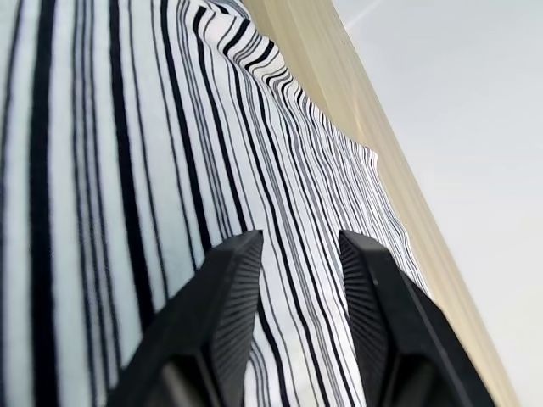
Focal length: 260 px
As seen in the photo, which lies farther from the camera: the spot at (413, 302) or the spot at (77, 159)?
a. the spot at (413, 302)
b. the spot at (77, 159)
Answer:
b.
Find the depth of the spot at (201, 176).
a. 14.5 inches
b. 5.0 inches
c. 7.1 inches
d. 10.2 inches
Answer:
b.
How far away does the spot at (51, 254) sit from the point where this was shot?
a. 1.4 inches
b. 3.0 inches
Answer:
b.
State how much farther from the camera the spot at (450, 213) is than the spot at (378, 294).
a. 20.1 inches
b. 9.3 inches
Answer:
a.
